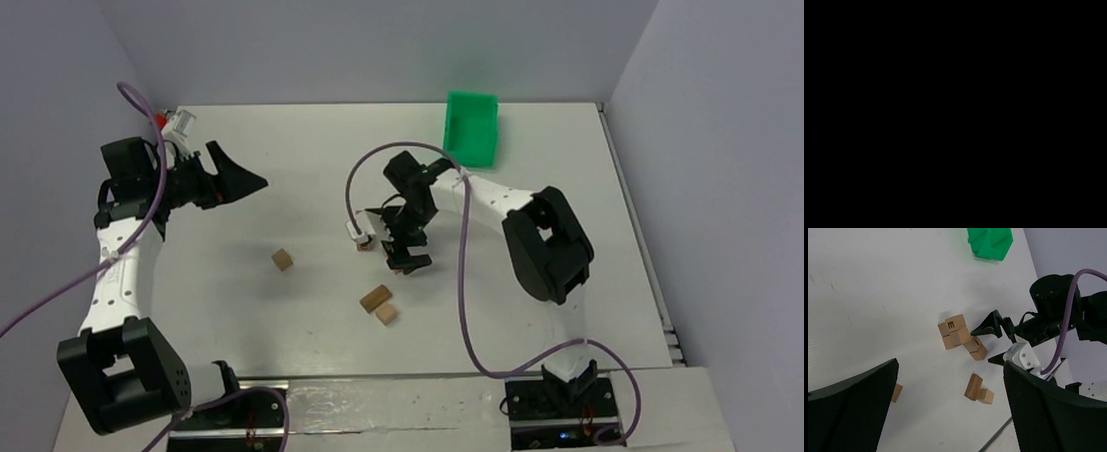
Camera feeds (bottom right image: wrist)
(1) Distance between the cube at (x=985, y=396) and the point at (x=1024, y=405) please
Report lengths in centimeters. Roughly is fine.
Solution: approximately 36 centimeters
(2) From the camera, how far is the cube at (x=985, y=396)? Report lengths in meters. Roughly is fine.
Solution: approximately 0.45 meters
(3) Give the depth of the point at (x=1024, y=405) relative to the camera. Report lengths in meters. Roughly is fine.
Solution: approximately 0.10 meters
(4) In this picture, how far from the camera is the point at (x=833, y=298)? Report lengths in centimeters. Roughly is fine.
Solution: approximately 29 centimeters
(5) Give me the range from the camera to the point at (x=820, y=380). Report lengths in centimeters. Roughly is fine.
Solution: approximately 27 centimeters
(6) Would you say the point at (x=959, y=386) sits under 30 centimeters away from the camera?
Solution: no
